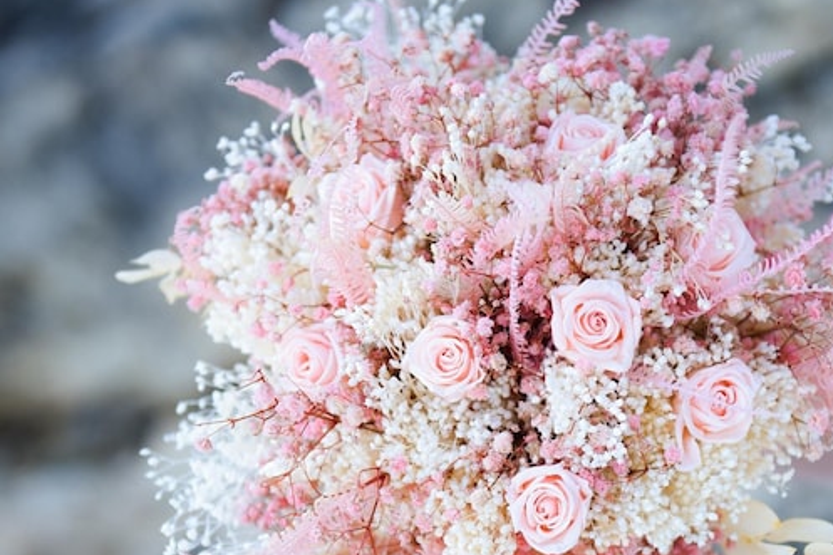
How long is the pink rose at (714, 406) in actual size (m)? around 0.044 m
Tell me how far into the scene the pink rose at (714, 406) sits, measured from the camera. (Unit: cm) around 60.2 cm
